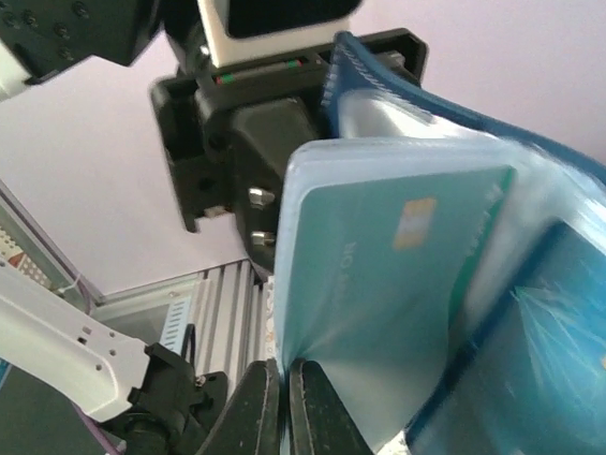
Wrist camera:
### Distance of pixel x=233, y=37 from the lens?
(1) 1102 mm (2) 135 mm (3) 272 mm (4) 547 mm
(2) 135 mm

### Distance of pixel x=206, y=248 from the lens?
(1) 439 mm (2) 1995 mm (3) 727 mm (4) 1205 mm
(3) 727 mm

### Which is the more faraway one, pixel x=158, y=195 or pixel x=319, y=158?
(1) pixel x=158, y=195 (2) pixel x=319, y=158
(1) pixel x=158, y=195

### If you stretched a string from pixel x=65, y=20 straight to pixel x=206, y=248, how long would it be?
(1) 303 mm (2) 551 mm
(2) 551 mm

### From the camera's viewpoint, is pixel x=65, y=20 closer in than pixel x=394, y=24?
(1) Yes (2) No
(1) Yes

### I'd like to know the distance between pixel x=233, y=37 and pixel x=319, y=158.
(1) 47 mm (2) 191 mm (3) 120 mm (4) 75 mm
(4) 75 mm

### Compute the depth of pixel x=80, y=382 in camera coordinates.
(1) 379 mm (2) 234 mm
(1) 379 mm

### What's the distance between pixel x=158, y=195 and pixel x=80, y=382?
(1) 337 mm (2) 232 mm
(1) 337 mm

